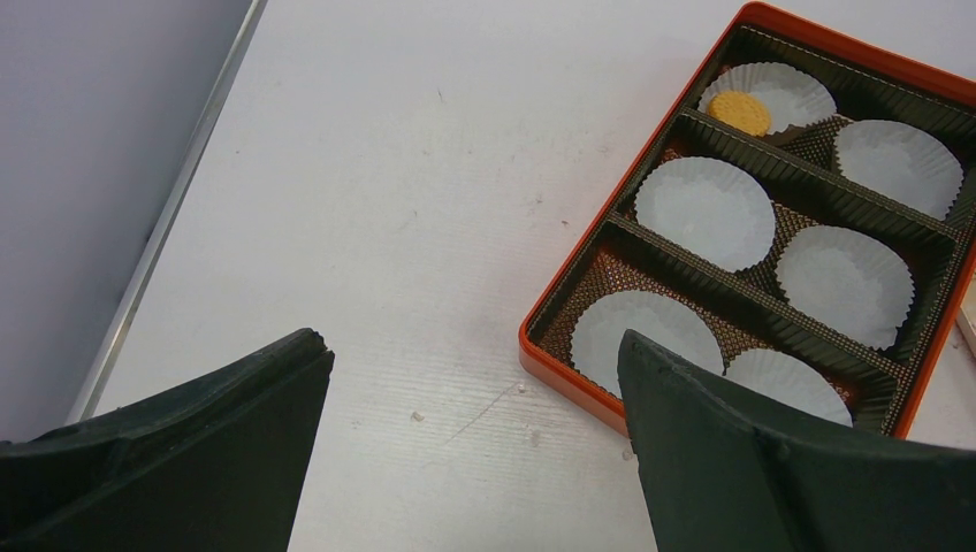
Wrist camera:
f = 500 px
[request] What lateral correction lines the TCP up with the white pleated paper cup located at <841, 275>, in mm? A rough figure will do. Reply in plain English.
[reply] 248 millimeters to the right to line up with the white pleated paper cup located at <841, 275>.
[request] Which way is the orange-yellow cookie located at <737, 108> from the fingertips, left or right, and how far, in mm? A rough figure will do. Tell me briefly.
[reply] About 197 millimeters to the right.
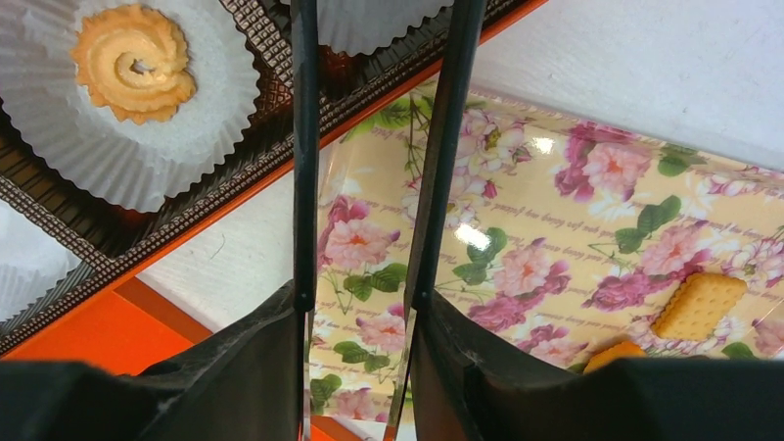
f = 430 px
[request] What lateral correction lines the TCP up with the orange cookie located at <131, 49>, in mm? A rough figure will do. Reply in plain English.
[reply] 81 millimeters to the left to line up with the orange cookie located at <131, 49>.
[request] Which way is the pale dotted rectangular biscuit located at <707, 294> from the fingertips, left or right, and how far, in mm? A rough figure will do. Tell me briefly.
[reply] About 192 millimeters to the right.
